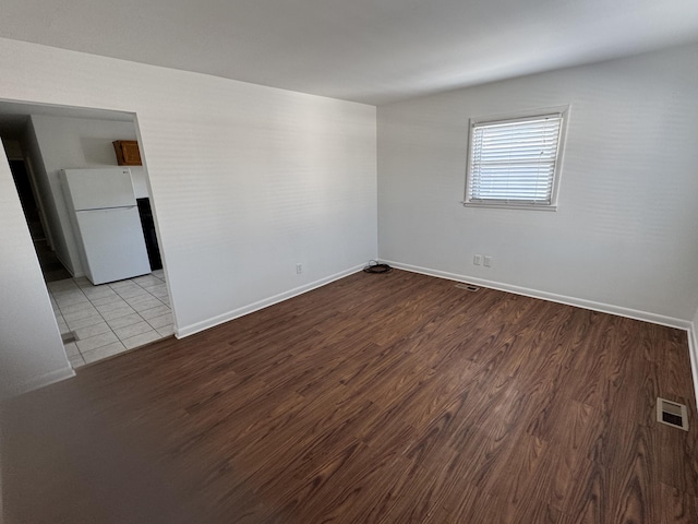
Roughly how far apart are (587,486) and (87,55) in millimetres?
3945

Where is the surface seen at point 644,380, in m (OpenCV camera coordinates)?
(2.07, 0.83, 2.20)

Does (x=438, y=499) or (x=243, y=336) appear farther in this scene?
(x=243, y=336)

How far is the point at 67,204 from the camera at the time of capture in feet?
15.4

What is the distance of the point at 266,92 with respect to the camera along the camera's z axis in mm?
3246

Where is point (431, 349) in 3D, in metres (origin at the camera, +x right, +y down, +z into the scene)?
(0.70, 0.75, 2.69)

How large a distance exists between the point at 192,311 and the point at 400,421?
2.22 m

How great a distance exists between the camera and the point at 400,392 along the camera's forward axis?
7.20ft

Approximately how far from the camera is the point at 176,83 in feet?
8.64

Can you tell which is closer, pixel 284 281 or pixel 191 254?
pixel 191 254

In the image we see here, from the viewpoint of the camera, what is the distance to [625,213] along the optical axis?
2939 mm

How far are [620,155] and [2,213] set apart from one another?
4.84 meters

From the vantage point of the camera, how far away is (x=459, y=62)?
104 inches

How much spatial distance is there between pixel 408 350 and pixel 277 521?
5.16ft

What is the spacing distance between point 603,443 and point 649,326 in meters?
1.85

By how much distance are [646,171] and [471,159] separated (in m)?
1.58

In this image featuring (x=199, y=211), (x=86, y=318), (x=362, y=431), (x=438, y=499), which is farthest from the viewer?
(x=86, y=318)

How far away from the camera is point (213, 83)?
2844 millimetres

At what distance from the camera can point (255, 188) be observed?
11.0ft

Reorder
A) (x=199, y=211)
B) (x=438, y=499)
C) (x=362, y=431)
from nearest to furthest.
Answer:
(x=438, y=499) → (x=362, y=431) → (x=199, y=211)

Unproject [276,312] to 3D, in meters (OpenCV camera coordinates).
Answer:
(-0.81, 0.57, 3.53)

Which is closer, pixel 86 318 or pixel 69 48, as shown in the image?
pixel 69 48

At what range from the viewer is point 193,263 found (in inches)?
118
